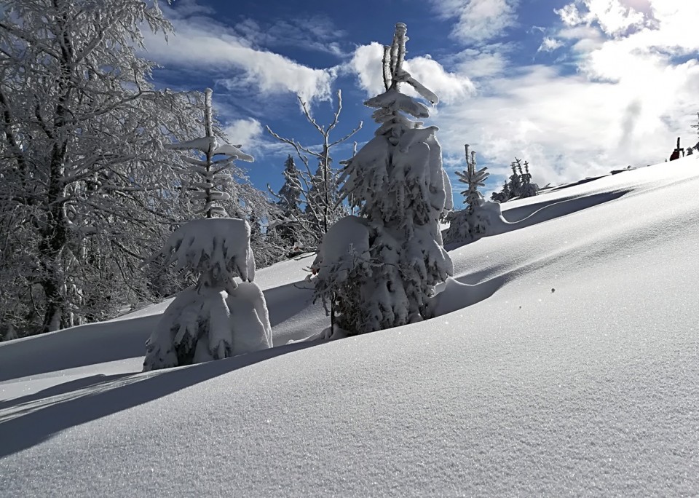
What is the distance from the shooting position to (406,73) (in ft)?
23.4

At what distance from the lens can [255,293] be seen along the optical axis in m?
7.03

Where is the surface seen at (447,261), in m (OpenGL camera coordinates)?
(1.60, -0.21, -6.77)

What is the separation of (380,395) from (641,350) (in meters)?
1.36

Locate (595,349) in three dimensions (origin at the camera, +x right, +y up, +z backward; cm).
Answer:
(136, -55, -229)

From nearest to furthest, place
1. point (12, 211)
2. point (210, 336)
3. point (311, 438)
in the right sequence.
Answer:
point (311, 438), point (210, 336), point (12, 211)

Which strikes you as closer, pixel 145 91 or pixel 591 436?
pixel 591 436

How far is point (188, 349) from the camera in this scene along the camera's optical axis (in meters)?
6.38

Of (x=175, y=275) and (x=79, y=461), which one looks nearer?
(x=79, y=461)

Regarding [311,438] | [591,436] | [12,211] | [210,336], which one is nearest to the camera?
[591,436]

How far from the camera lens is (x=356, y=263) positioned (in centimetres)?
639

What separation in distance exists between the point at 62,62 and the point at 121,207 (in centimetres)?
331

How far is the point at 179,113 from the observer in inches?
390

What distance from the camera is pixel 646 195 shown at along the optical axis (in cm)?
1143

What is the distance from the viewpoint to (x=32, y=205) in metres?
8.77

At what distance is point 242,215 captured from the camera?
32.6 feet

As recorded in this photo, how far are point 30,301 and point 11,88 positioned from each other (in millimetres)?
4878

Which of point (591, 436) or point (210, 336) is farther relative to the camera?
point (210, 336)

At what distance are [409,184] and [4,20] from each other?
9564 millimetres

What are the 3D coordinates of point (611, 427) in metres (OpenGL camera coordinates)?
(1.00, -0.68, -1.58)

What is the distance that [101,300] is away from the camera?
10703mm

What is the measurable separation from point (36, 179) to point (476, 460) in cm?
1038

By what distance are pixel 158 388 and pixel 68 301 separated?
833 cm
